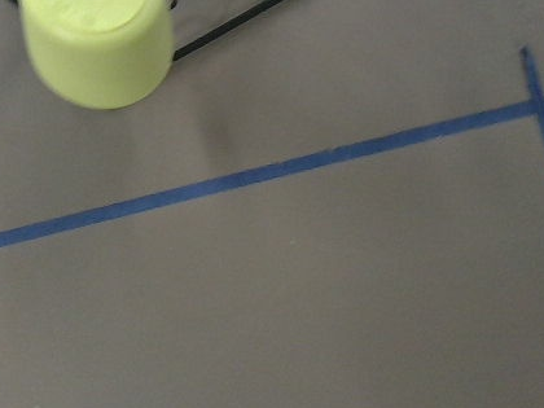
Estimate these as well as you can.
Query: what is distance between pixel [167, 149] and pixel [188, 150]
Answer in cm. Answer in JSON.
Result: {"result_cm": 1.4}
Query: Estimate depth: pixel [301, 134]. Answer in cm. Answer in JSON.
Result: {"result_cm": 39.2}
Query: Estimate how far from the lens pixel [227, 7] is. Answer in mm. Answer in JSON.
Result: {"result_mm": 390}
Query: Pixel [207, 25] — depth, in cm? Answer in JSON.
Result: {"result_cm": 39.0}
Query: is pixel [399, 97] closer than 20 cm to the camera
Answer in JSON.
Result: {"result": false}
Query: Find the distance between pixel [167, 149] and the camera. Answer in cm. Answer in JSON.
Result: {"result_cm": 39.2}
